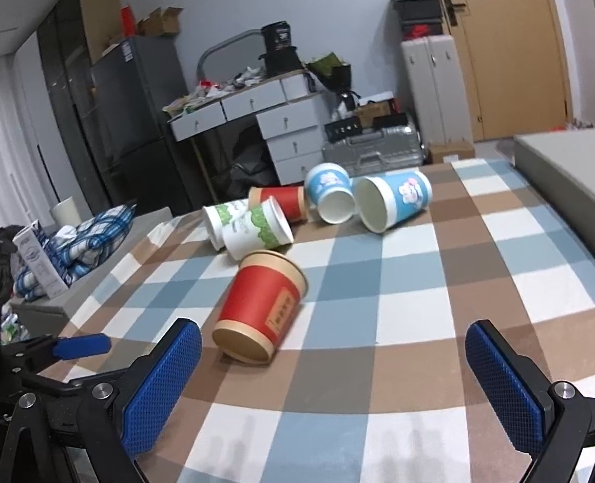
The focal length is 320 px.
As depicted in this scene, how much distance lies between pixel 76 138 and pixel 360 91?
238.6 centimetres

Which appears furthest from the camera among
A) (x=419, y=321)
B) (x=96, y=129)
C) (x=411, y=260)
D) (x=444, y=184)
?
(x=96, y=129)

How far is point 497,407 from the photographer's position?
0.242ft

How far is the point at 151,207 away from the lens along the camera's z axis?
217.4 centimetres

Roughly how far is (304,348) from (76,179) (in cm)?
311.6

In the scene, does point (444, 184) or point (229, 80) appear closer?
point (444, 184)

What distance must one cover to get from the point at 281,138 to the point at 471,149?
3.375 feet

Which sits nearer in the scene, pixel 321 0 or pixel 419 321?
pixel 419 321

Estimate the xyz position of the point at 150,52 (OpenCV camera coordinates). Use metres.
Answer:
(-1.066, -1.279, 1.737)

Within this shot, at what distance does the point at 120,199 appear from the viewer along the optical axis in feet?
7.734

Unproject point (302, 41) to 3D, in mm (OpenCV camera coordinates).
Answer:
(-1, -1309, 1784)

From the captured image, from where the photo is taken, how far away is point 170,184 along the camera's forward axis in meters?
2.033

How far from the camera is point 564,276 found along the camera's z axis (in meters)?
0.204

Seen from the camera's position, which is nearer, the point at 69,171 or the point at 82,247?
the point at 82,247

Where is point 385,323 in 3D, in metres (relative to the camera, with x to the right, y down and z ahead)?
(0.072, 0.069, 0.251)

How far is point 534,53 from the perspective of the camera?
1347 millimetres

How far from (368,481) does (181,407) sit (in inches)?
6.57

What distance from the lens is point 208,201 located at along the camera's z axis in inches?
87.32

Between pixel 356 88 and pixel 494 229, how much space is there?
1.856 metres

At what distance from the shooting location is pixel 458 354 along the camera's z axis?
0.196 m

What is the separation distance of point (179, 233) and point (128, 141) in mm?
1779

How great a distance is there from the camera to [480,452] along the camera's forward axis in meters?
0.128

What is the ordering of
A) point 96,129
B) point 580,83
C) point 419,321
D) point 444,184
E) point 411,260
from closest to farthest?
point 419,321 < point 411,260 < point 444,184 < point 580,83 < point 96,129
